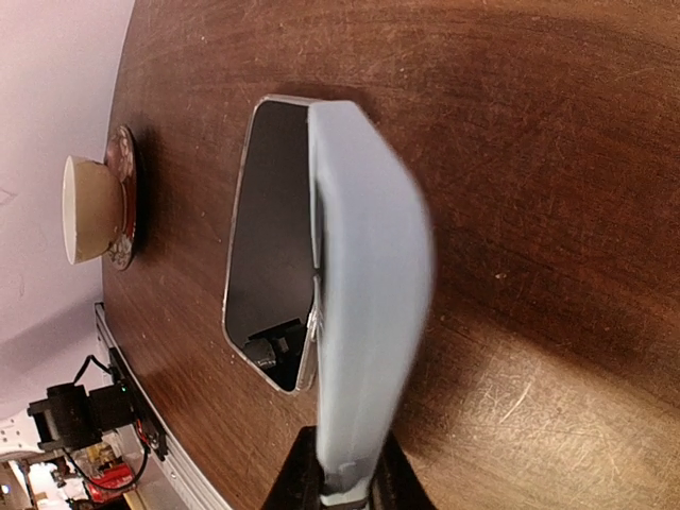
larger camera distance pixel (226,335) or pixel (456,309) = pixel (226,335)
pixel (432,306) vs pixel (290,150) closest = pixel (432,306)
foreground pick, pixel (374,441) vs pixel (239,379) = pixel (374,441)
pixel (624,185) observed depth = 0.087 metres
Euclidean distance pixel (239,379) to pixel (374,441) = 0.189 metres
